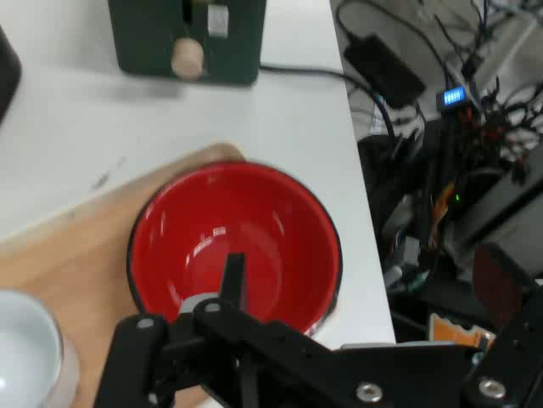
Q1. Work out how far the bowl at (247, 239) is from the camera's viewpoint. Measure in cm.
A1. 43.4

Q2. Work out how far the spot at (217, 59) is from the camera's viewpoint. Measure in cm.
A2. 46.4

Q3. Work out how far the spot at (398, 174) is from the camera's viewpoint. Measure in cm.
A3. 89.2

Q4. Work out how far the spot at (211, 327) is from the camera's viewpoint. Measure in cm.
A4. 12.5

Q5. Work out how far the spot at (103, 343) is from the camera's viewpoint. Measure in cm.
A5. 38.8

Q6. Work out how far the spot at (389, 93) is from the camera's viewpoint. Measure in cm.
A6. 114.5

